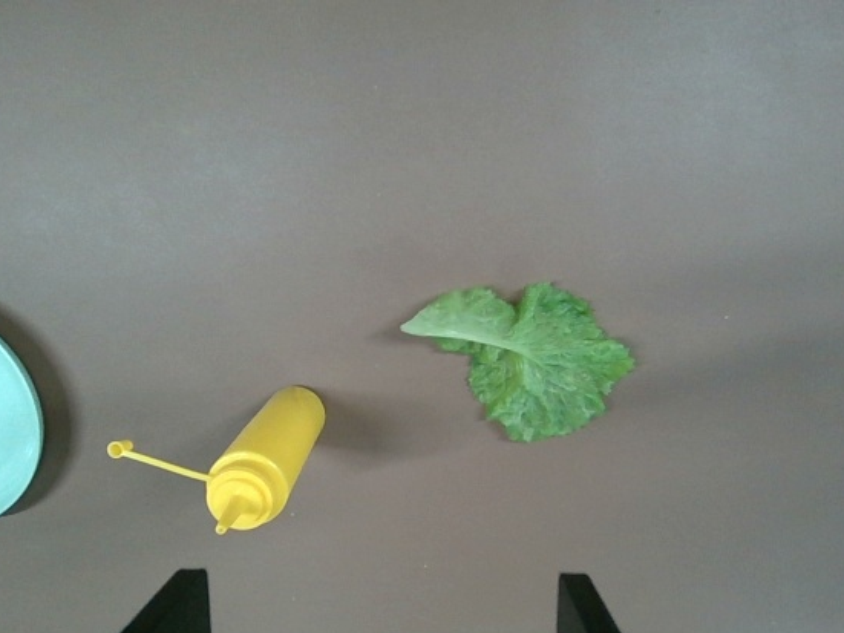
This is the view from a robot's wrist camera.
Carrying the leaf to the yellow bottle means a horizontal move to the left in the frame.
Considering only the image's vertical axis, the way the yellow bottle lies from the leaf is down.
